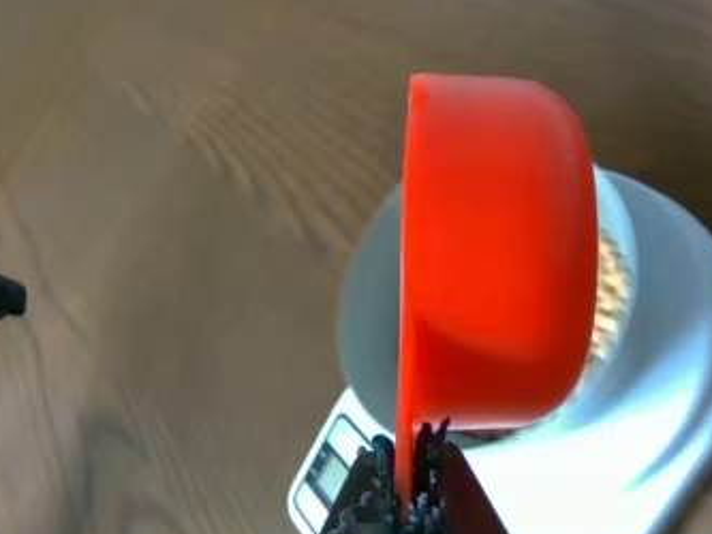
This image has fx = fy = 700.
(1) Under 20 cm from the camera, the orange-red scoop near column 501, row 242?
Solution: yes
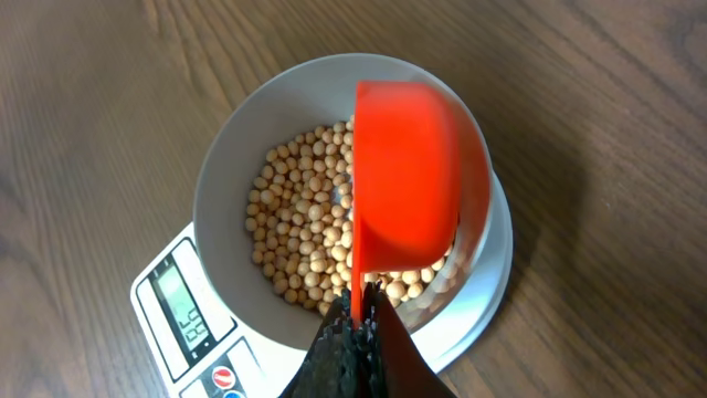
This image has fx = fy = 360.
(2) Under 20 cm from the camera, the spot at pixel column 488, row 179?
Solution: yes
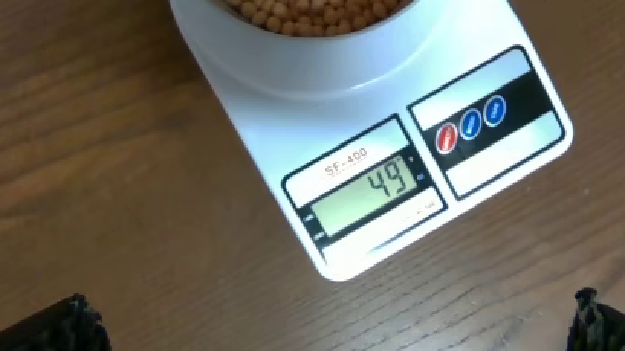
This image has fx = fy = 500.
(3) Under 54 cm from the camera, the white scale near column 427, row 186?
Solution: yes
